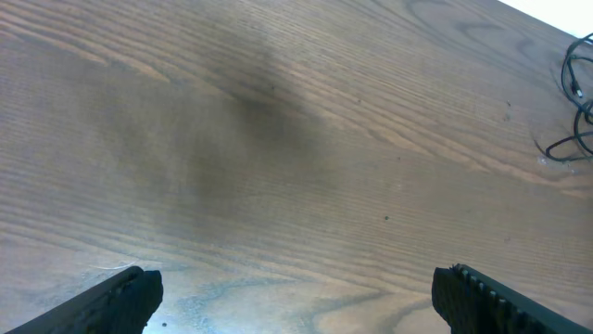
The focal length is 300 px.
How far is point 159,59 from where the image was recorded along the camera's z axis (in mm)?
324

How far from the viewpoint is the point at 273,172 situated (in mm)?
334

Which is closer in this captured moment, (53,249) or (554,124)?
(53,249)

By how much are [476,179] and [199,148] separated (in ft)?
1.231

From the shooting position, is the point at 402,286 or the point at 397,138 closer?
the point at 402,286

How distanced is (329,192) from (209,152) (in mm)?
140

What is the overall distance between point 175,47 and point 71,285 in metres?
0.253

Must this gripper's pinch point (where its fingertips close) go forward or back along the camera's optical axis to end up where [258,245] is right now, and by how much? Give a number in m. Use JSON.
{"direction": "forward", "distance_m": 0.214}

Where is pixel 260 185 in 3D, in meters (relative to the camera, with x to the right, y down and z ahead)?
(-0.042, 0.018, 0.326)

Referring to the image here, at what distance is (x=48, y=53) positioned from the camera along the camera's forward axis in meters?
0.291

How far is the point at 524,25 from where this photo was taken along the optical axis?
22.02 inches

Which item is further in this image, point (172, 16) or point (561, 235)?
point (561, 235)

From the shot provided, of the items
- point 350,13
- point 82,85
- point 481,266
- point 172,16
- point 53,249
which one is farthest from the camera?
point 350,13

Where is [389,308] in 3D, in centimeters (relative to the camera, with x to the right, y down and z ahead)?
(10.1, 15.8, 33.6)

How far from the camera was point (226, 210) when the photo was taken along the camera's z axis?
30.8 centimetres

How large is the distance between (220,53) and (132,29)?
0.094 m

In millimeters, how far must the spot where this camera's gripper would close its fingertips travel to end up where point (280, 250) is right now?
226

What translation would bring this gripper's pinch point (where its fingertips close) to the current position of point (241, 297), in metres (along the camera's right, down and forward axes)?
(-0.056, 0.092, 0.197)

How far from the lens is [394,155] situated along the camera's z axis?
0.390 meters

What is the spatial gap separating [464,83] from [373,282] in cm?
33.9

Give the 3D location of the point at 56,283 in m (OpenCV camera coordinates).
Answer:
(-0.204, 0.097, 0.249)

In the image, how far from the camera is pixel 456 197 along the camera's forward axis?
0.405 m

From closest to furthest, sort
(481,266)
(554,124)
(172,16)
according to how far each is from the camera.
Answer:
(172,16) → (481,266) → (554,124)

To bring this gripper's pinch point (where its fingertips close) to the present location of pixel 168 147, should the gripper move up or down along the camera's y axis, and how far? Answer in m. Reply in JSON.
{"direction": "up", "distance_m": 0.055}

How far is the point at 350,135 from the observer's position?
0.376 meters

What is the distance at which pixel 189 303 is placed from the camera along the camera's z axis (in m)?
0.276

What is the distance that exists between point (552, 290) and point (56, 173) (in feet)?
2.024
